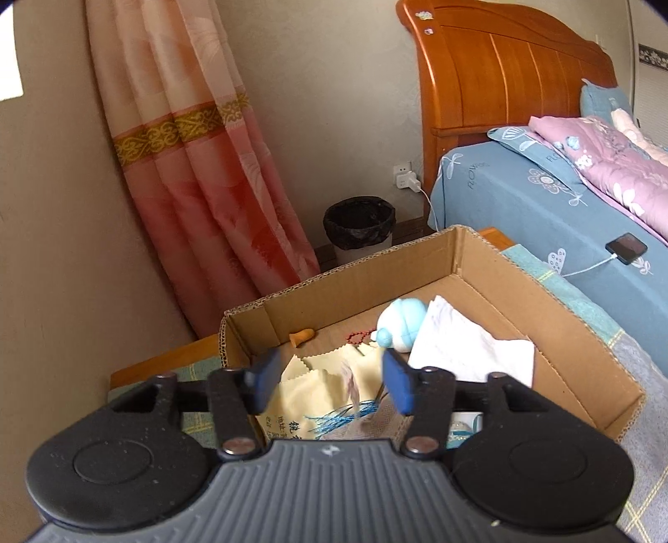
Operator: Who's closer to the camera, the blue toy at (403, 326) or the bed at (543, 201)? Return JSON.
Robot: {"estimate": "blue toy"}
Operator: Order the surface at (428, 39) and the small blurred strip at (349, 382) by distance to the camera: which is closest? Return JSON.
Robot: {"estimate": "small blurred strip at (349, 382)"}
Operator: Which is farther out, the surface at (103, 88) or the white cloth at (472, 347)? Return JSON.
Robot: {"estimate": "surface at (103, 88)"}
Operator: Distance from the yellow packet at (309, 401) to the white cloth at (472, 347)? In centimeters, please. Roughly is fine. Return JSON.
Robot: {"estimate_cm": 14}
Operator: Need the farther of the surface at (462, 391) and the yellow packet at (309, 401) from the camera. Return JSON.
Robot: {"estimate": "yellow packet at (309, 401)"}
Operator: Measured from the camera, is the surface at (466, 181) farther than the surface at (458, 507)? Return JSON.
Robot: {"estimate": true}
Operator: What is the distance between the camera and the surface at (264, 273)? In centimeters, please. Roughly is fine. Return JSON.
Robot: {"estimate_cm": 73}
